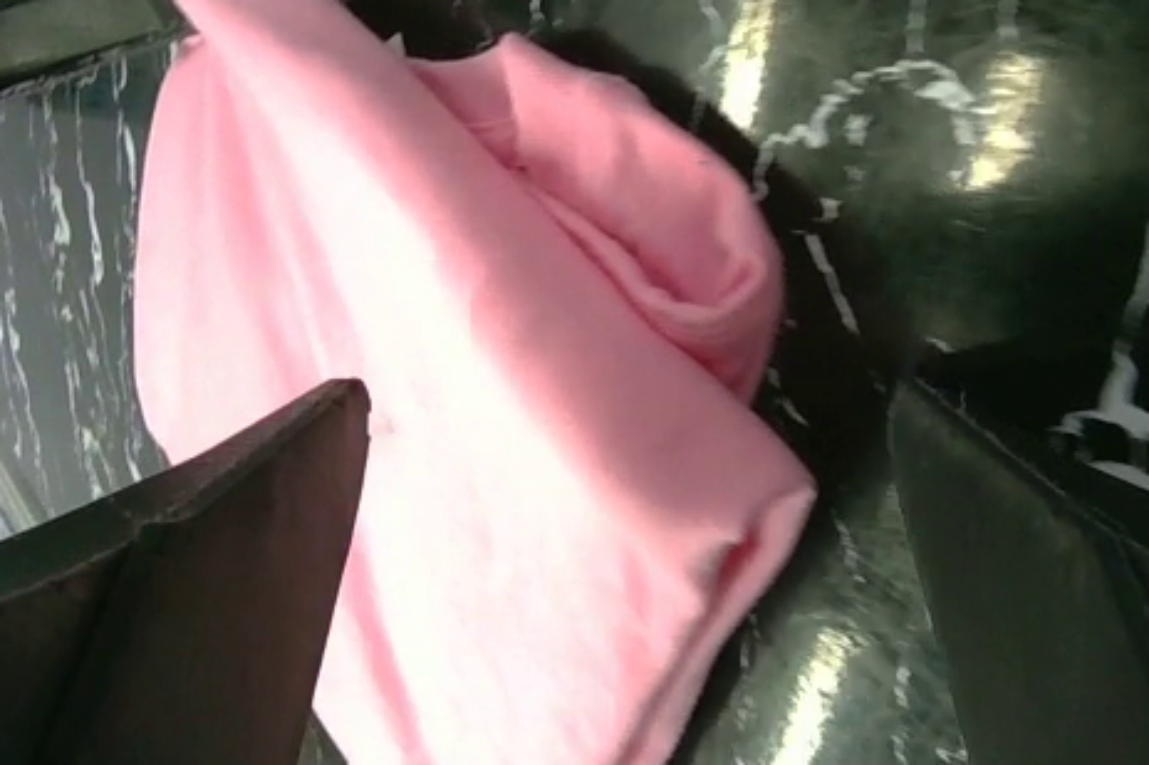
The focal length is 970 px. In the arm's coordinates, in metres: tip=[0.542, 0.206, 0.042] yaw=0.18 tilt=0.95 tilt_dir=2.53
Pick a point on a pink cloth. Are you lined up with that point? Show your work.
Pink cloth: at (489, 236)
Where the gripper would land, going straight down: (640, 391)
Error right in the image ≈ -0.036 m
Error up in the image ≈ 0.020 m
Image right, in the arm's axes = (cos(yaw), sin(yaw)) = (cos(0.18), sin(0.18)) = (0.984, 0.179)
Image up, in the arm's axes = (-sin(yaw), cos(yaw)) = (-0.179, 0.984)
Move = error right · image right + error up · image up = -0.036 · (0.984, 0.179) + 0.020 · (-0.179, 0.984) = (-0.039, 0.013) m
New position = tip + move = (0.542, 0.206) + (-0.039, 0.013) = (0.503, 0.219) m
Length of the move = √((-0.039)² + 0.013²) = 0.041 m
Lined up (within 0.02 m)? 0.041 ≥ 0.02, so no
